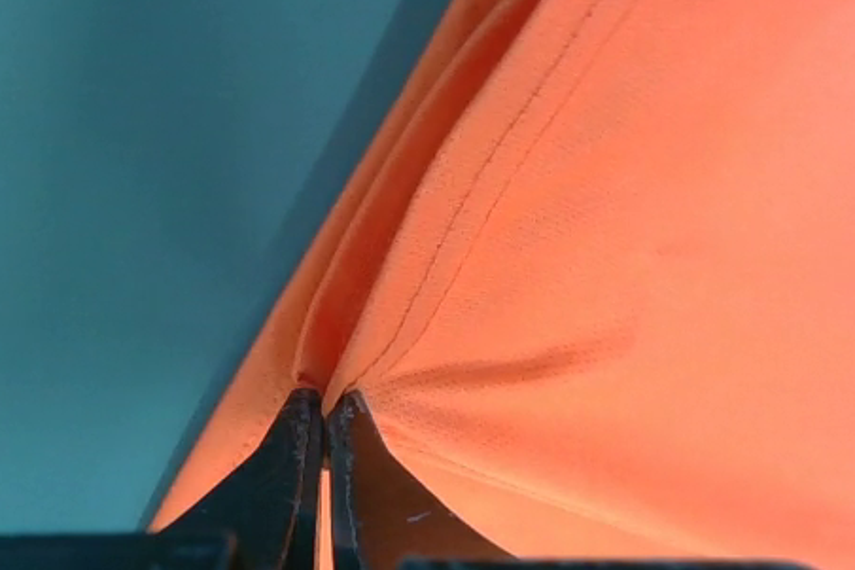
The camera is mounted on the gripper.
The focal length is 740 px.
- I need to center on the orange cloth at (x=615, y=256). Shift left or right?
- right
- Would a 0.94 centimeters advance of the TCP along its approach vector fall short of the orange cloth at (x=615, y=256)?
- yes
